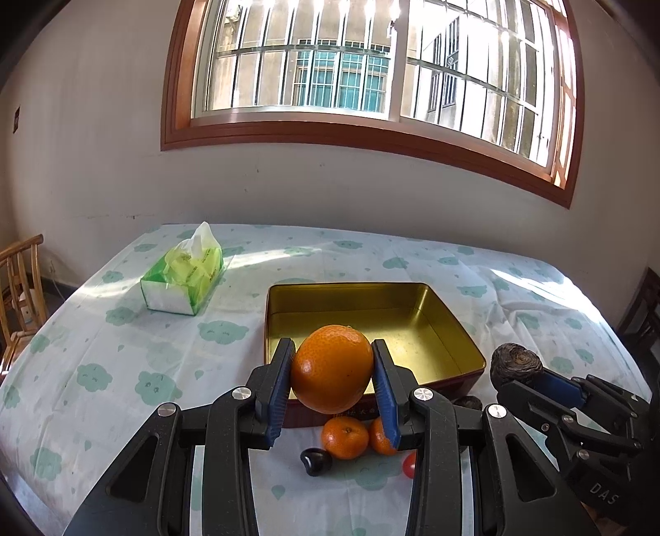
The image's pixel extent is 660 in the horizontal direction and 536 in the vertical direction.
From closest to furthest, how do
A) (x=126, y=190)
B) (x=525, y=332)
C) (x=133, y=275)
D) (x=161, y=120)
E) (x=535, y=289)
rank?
1. (x=525, y=332)
2. (x=133, y=275)
3. (x=535, y=289)
4. (x=161, y=120)
5. (x=126, y=190)

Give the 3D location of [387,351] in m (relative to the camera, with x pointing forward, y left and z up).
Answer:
(0.106, -0.025, -0.037)

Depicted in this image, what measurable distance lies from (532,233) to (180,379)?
109.3cm

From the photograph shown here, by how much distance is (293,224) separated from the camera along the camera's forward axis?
783 mm

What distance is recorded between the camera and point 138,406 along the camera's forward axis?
183 mm

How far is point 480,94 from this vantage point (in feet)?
2.329

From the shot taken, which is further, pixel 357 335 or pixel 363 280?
pixel 363 280

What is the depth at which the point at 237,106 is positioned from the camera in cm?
79.7

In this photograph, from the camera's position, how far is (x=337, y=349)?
0.099 meters

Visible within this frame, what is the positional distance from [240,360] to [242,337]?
38 mm

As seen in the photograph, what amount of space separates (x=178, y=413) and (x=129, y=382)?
0.815 ft

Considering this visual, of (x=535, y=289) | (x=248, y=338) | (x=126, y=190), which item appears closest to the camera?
(x=248, y=338)

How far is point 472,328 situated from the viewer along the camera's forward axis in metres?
0.355

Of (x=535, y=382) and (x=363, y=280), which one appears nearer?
(x=535, y=382)

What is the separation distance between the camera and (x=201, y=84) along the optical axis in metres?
0.662

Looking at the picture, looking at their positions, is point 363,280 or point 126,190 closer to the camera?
point 363,280

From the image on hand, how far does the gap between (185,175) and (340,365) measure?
2.822 ft

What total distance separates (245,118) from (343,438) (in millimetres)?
834

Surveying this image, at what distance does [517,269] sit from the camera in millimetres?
595

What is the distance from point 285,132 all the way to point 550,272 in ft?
3.066

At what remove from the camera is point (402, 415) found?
0.227 ft

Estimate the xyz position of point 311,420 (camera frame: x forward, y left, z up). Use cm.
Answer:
(20.3, 1.7, -14.0)

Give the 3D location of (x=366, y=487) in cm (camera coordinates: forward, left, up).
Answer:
(15.5, -3.1, -18.7)
